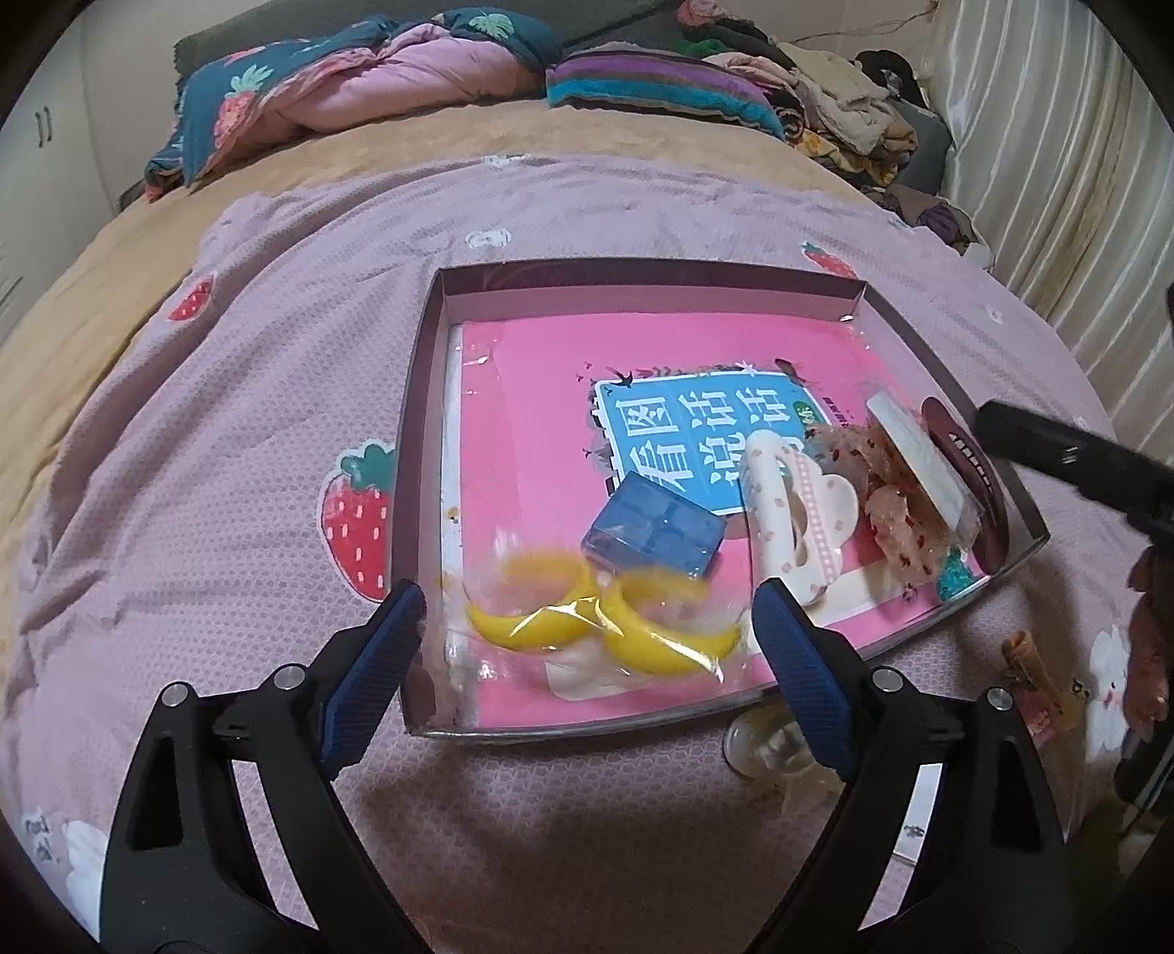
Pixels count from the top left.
> Let's figure out how wide the small blue box is. Give it in centimetres. A rough figure will do.
Approximately 3cm
> Which has the larger depth value, the strawberry-print bedspread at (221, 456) or the small blue box?
The strawberry-print bedspread
> What's the end-to-end length of the small blue box? Give it in centimetres. A rough figure will do.
Approximately 4cm
> The shallow pink-lined cardboard tray — depth? Give it in centimetres. A rough figure will do.
Approximately 16cm
> What is the direct line distance between the shallow pink-lined cardboard tray at (419, 470) and the small blue box at (654, 536)? Give it in centimetres. A rough figure will do.
Approximately 9cm
